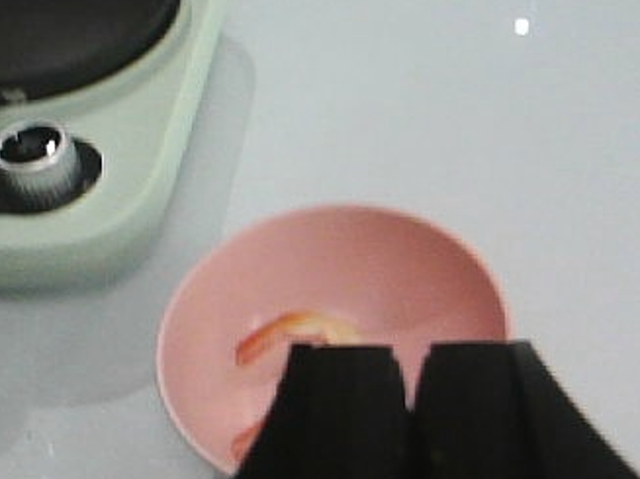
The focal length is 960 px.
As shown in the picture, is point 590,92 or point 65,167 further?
point 590,92

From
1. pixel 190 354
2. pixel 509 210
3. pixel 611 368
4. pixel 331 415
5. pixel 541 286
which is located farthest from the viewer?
pixel 509 210

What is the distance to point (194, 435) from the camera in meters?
0.363

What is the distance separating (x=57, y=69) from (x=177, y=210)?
0.299 feet

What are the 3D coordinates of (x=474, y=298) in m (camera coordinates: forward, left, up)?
(0.394, -0.063, -0.024)

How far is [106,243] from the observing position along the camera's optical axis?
424mm

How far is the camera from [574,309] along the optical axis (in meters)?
0.443

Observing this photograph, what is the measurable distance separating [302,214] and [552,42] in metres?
0.243

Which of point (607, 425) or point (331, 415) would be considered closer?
point (331, 415)

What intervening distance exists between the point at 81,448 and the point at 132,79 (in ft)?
0.575

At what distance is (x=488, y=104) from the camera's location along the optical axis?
540mm

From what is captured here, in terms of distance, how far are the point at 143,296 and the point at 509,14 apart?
0.291m

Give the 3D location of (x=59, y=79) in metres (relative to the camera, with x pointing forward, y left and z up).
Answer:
(0.470, 0.124, 0.077)

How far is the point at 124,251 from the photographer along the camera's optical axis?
17.09 inches

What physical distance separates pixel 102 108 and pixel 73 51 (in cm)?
5.7

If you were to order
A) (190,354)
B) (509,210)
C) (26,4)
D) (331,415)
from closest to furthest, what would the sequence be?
(331,415) → (190,354) → (509,210) → (26,4)

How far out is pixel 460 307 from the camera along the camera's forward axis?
40.2 cm

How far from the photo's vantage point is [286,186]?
1.666ft

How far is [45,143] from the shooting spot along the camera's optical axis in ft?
1.400

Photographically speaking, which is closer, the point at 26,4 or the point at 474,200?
the point at 474,200

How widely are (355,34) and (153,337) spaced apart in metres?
0.241

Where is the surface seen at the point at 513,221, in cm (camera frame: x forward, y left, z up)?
(48.2, -9.8, 0.9)

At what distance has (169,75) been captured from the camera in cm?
48.2
